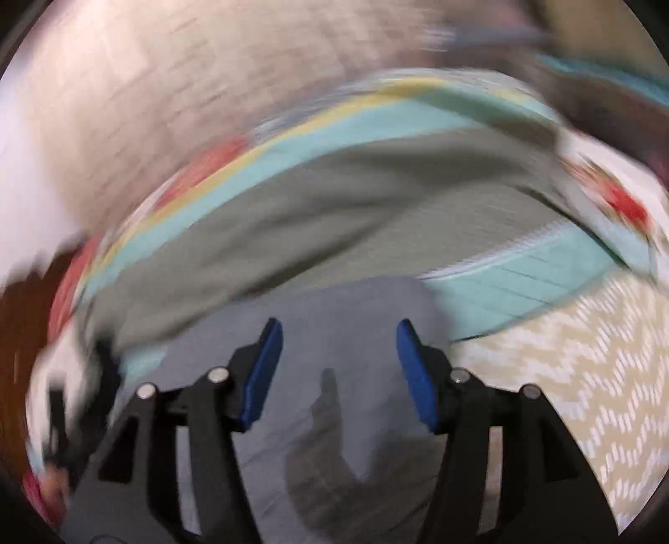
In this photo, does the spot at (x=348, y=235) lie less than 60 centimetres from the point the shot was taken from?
Yes.
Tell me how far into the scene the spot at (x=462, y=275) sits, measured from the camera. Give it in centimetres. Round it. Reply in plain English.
Roughly 28 centimetres from the viewpoint.
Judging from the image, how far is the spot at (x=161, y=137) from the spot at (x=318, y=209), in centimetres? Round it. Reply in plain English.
Just about 98 centimetres.
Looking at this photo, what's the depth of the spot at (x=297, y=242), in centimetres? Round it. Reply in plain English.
34 centimetres.
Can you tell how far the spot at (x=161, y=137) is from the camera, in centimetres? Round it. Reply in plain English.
Around 80 centimetres.
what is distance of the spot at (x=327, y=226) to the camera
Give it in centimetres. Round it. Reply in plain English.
Maybe 34 centimetres.
